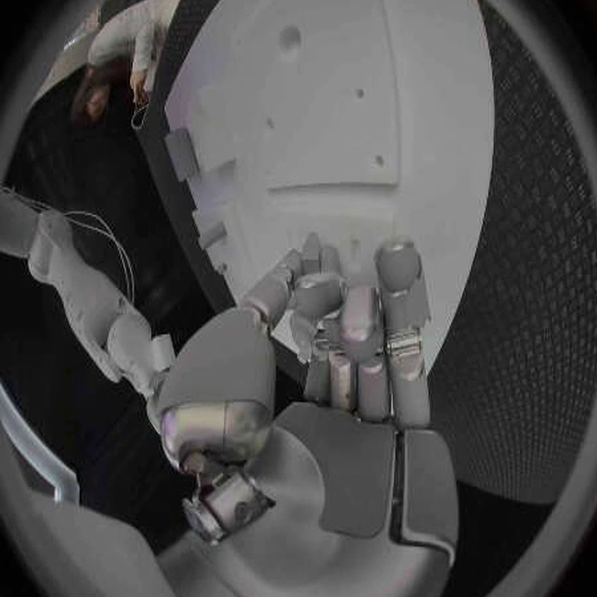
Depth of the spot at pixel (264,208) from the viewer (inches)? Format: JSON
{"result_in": 6.6}
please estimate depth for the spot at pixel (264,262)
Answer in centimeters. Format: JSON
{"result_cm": 21.5}
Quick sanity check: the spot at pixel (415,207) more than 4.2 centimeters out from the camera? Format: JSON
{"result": true}
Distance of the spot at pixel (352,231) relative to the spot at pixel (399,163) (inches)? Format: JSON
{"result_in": 1.8}
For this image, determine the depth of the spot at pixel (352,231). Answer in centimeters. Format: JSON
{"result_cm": 11.3}
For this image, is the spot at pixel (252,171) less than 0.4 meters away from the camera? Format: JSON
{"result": true}
